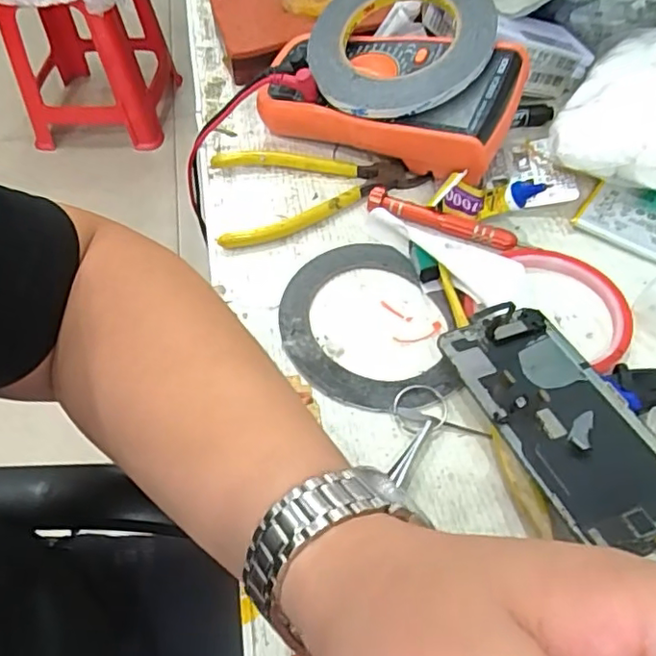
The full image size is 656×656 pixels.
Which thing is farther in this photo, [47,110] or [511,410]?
[47,110]

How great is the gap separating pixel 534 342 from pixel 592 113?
171mm

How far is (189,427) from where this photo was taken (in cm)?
23.6

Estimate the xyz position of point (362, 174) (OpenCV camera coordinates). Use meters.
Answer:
(0.024, -0.110, 0.428)

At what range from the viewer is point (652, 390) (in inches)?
12.27

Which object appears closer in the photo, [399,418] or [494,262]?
[399,418]

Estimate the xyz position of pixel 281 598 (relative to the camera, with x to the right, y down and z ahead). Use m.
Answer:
(-0.015, 0.086, 0.189)

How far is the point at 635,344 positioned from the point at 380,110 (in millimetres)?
211

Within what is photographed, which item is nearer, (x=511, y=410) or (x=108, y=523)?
(x=511, y=410)

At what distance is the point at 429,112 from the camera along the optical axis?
387mm

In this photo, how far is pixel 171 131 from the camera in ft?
6.255

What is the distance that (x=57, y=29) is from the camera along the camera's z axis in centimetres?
175.8

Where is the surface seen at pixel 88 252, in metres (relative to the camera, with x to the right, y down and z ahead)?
(-0.128, -0.040, 0.310)

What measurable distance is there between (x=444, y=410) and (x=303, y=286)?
0.117 meters

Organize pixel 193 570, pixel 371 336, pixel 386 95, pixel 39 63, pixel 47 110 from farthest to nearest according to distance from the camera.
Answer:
1. pixel 39 63
2. pixel 47 110
3. pixel 193 570
4. pixel 386 95
5. pixel 371 336

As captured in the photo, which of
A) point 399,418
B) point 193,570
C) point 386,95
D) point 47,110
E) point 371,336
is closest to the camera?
point 399,418

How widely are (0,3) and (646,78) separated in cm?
155.0

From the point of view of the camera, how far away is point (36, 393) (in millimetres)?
338

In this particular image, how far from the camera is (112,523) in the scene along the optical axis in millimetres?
407

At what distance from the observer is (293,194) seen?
0.429m

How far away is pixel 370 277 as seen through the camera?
1.242ft

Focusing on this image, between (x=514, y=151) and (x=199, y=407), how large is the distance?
30.7cm

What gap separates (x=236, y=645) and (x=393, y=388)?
23.4 cm
